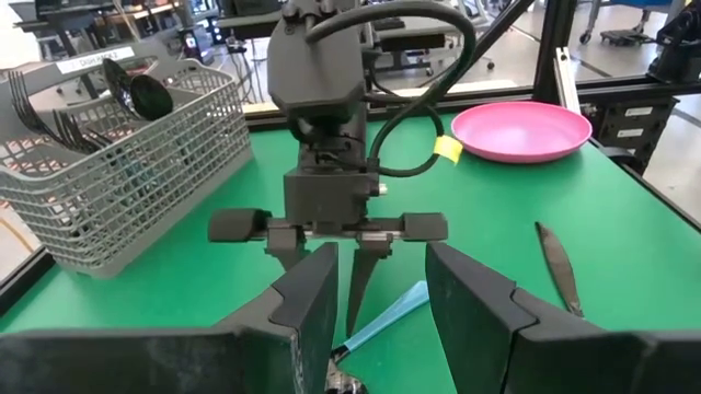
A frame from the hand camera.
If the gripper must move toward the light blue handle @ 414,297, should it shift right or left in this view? right
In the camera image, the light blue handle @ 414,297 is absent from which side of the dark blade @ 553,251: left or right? right
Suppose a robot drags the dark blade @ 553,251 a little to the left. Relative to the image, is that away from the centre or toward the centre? toward the centre
